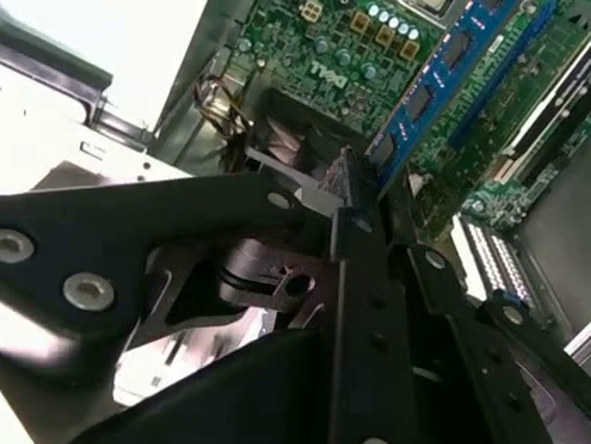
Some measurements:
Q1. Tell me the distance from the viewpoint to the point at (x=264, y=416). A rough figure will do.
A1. About 7 centimeters.

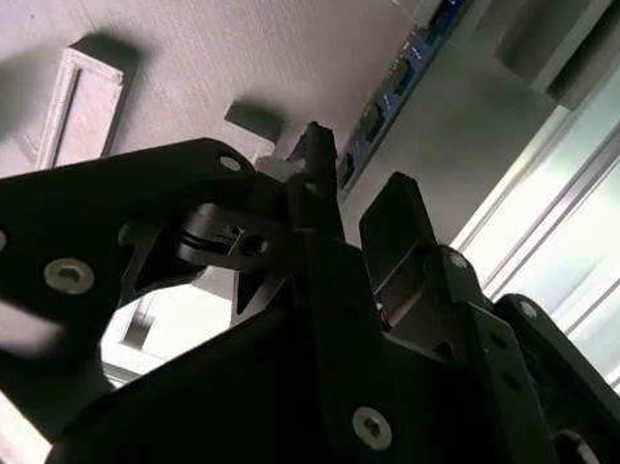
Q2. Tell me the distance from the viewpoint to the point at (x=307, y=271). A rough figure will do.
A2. About 9 centimeters.

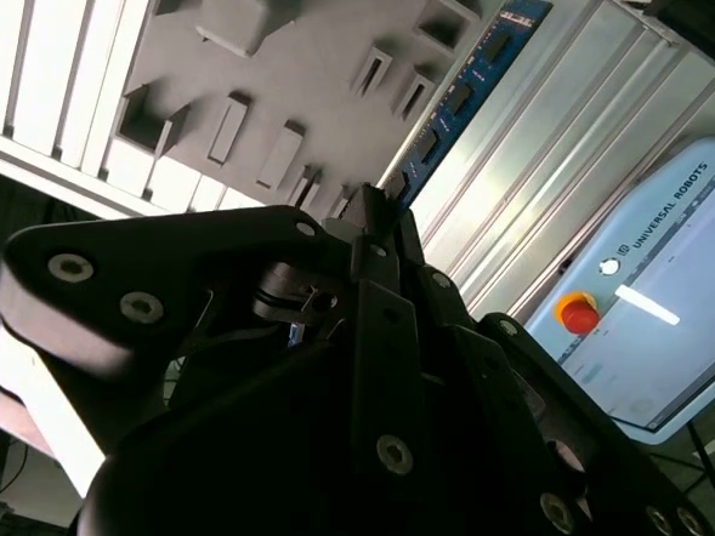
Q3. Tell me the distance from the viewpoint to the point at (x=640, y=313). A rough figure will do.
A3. About 44 centimeters.

